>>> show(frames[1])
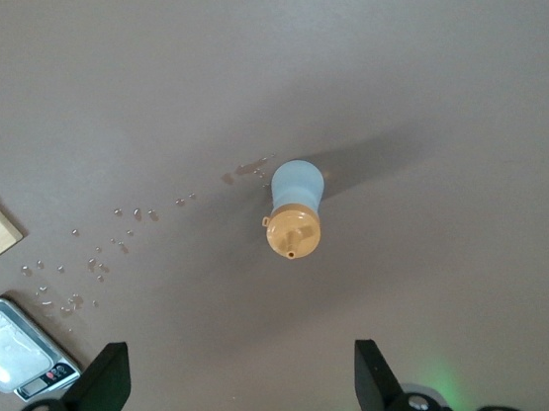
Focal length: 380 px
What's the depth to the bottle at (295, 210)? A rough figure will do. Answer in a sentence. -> The image puts the bottle at (295, 210) at a depth of 37 centimetres.
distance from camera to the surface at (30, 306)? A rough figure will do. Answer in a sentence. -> The surface at (30, 306) is at a depth of 65 centimetres.
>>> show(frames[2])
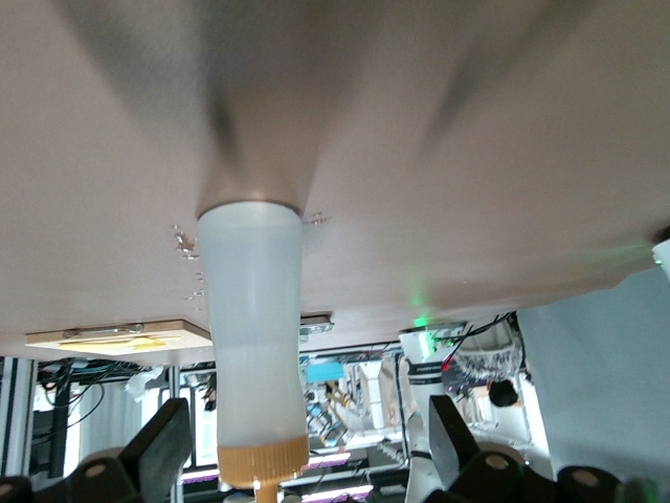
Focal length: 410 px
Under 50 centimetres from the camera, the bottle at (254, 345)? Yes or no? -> yes
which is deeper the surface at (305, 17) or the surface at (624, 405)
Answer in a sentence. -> Seen from the camera, of the surface at (305, 17) and the surface at (624, 405) the further one is the surface at (624, 405).
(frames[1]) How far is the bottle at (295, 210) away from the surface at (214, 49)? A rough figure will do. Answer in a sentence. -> The distance of the bottle at (295, 210) from the surface at (214, 49) is about 24 centimetres.
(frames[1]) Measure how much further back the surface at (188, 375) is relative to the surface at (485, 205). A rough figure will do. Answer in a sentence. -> Relative to the camera, the surface at (188, 375) is deeper than the surface at (485, 205) by 16 centimetres.
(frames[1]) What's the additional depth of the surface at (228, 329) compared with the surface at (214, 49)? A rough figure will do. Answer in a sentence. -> The depth of the surface at (228, 329) exceeds that of the surface at (214, 49) by 16 centimetres.
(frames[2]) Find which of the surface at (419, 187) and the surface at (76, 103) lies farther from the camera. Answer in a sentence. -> When the surface at (419, 187) and the surface at (76, 103) are compared by camera distance, the farther is the surface at (419, 187).
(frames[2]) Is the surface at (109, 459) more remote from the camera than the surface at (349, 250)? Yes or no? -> no
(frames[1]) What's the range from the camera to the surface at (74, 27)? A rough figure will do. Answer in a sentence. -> The surface at (74, 27) sits 47 centimetres from the camera.
